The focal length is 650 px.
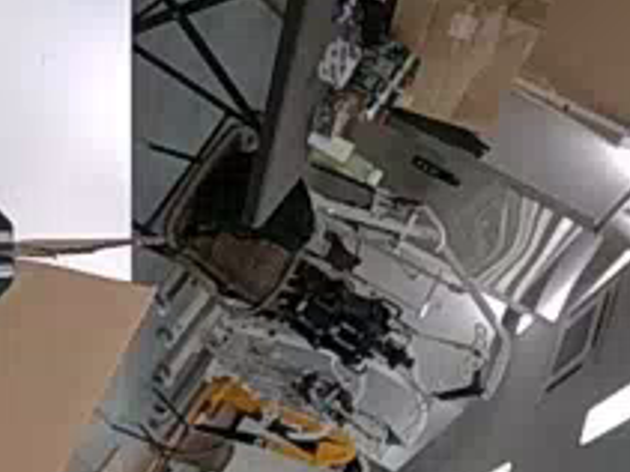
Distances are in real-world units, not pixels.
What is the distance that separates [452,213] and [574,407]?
1.653 m

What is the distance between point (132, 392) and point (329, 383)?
1.285 metres

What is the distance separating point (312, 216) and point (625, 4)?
190.0 centimetres

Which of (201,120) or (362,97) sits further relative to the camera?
(201,120)

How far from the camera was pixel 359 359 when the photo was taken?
10.847ft

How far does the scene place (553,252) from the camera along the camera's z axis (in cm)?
475.6

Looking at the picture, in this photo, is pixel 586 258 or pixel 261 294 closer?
pixel 261 294

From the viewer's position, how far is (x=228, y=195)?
2.116 m

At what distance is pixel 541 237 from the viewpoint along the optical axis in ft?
15.425

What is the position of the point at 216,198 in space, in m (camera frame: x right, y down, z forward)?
(-0.330, -0.123, 2.127)

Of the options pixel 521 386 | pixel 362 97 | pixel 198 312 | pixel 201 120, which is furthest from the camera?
pixel 521 386

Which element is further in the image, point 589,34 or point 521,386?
point 521,386

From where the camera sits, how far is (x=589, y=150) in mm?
4457

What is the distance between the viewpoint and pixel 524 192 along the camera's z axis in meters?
4.504

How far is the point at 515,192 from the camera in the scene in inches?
179.44

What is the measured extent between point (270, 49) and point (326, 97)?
5.486ft

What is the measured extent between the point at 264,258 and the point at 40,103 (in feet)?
5.987

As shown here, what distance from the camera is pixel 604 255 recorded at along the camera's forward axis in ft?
15.045

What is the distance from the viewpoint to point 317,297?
3217 millimetres

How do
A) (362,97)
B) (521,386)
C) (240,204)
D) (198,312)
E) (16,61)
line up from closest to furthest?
(16,61) → (362,97) → (240,204) → (198,312) → (521,386)

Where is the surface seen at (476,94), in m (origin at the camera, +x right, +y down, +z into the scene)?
(0.412, -0.366, 1.709)

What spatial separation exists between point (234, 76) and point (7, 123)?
8.215 feet

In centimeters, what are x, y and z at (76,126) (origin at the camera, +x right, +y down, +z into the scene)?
(-17.9, -8.2, 47.4)
